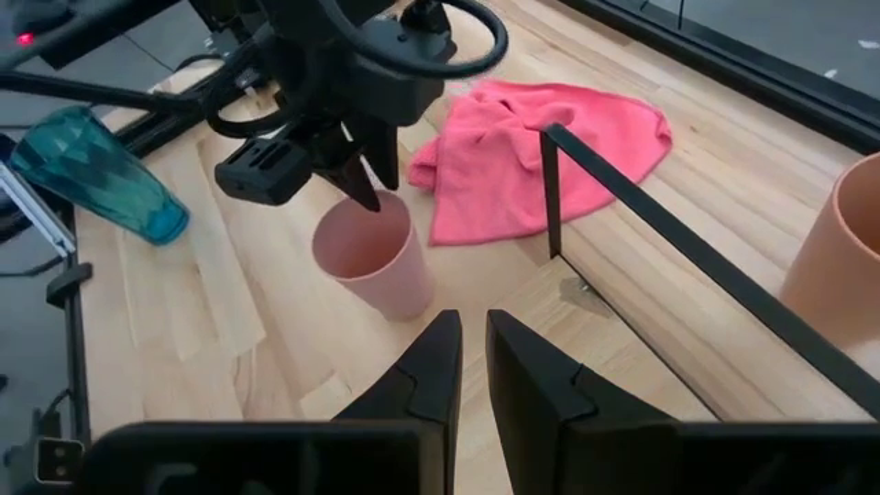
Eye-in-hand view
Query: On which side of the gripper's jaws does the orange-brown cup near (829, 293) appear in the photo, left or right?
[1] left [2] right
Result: 2
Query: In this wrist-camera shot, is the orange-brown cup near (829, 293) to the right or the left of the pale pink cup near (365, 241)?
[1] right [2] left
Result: 1
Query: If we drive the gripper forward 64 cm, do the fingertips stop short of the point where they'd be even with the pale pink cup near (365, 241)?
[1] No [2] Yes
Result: 1
